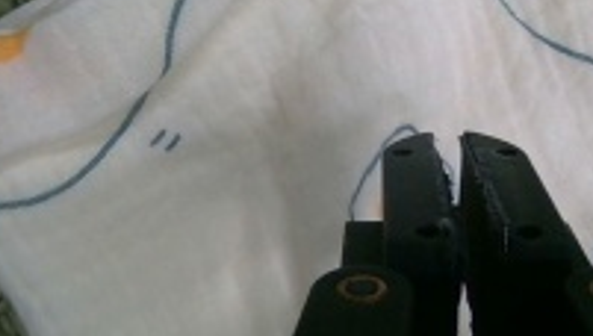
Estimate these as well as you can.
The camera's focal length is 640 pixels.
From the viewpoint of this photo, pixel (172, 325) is 14.3 cm away.
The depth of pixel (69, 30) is 14.1 cm.
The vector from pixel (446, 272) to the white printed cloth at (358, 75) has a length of 6.8 cm.
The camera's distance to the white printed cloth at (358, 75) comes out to 13.5 cm.
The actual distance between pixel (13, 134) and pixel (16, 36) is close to 2.0 cm.
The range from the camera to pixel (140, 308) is 14.5 cm.
